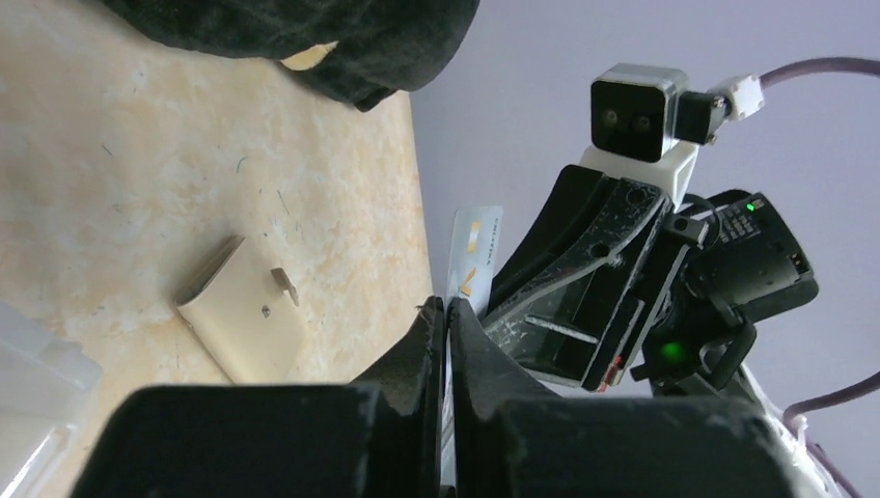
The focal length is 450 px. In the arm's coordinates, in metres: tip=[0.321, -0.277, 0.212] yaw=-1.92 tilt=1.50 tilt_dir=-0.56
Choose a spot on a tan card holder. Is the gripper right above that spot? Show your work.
Tan card holder: at (237, 303)
Where the gripper would land: (44, 352)
Gap right in the image: about 0.091 m
Gap up in the image: about 0.055 m
Image right, in the arm's axes = (cos(yaw), sin(yaw)) = (cos(-1.92), sin(-1.92)) = (-0.342, -0.940)
Image up, in the arm's axes = (-sin(yaw), cos(yaw)) = (0.940, -0.342)
Move = gap right * image right + gap up * image up = 0.091 * (-0.342, -0.940) + 0.055 * (0.940, -0.342) = (0.021, -0.104) m
Goal = tip + move = (0.321, -0.277) + (0.021, -0.104) = (0.342, -0.381) m
Length of the move = sqrt(0.021^2 + (-0.104)^2) = 0.106 m
Lined up (within 0.02 m)? 0.106 >= 0.02, so no
